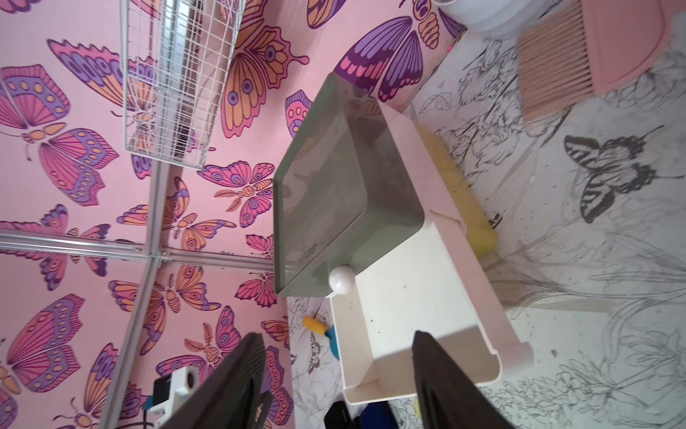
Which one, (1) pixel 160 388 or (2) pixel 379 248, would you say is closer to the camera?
(2) pixel 379 248

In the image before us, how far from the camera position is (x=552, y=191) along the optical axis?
26.6 centimetres

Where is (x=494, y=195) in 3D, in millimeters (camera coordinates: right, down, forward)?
(206, -18, 316)

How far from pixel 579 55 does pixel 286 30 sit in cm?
39.0

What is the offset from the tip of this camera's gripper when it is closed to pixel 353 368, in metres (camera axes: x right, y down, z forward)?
(0.021, 0.141, 0.219)

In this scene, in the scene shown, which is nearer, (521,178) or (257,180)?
(521,178)

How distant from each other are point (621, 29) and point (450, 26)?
0.805 feet

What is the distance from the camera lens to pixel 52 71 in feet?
1.24

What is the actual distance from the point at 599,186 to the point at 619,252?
60 mm

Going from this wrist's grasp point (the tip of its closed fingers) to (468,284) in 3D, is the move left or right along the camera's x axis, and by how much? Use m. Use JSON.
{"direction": "right", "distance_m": 0.112}

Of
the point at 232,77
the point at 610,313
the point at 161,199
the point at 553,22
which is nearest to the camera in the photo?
the point at 610,313

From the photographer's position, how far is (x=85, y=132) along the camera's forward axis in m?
0.45

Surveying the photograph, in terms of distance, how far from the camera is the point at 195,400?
63 mm

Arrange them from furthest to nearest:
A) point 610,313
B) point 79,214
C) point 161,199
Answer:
point 79,214
point 161,199
point 610,313

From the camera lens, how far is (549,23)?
0.29 m

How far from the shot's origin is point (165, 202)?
0.61m

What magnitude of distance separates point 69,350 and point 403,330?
0.74 metres

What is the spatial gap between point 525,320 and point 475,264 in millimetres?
102

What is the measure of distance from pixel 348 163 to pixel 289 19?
0.30 meters

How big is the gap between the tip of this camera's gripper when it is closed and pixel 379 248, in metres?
0.15

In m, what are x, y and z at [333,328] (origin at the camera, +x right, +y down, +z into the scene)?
(-0.008, 0.251, 0.548)

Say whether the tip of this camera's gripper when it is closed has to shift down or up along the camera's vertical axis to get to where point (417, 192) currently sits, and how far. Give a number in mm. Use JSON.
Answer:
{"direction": "up", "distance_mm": 67}

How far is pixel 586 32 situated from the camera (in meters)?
0.26

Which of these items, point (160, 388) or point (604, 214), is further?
point (160, 388)

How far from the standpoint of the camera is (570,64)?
0.877 ft

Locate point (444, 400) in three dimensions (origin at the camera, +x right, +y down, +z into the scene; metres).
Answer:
(0.031, 0.050, 0.068)

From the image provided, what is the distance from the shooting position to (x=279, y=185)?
388 millimetres
